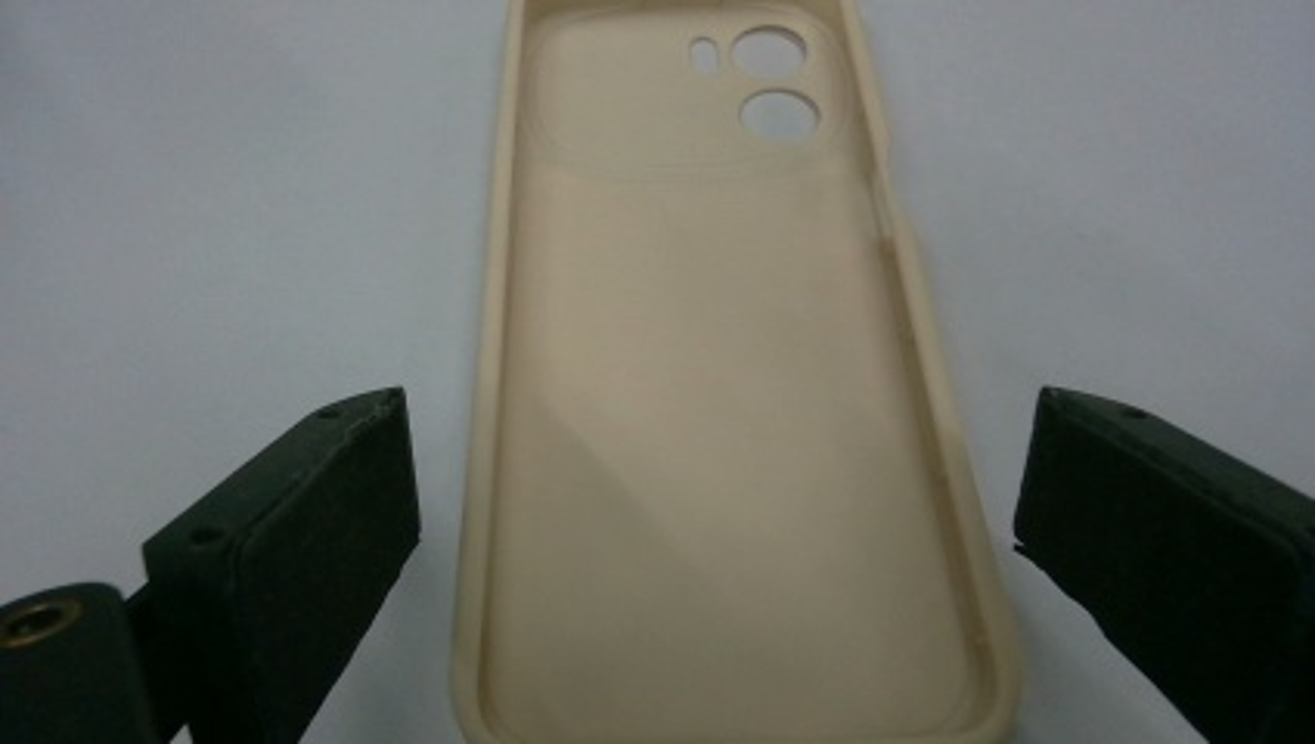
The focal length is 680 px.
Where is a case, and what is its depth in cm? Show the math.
Pixel: (721, 407)
Edge pixels: (479, 372), (944, 372)
Size in pixels = 944 - 479 = 465 px
True size ~ 8.6 cm
Depth = focal length * true size / size in pixels = 680 * 8.6 / 465 = 12.6 cm
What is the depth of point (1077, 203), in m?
0.143
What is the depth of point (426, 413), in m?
0.123
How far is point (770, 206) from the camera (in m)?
0.143
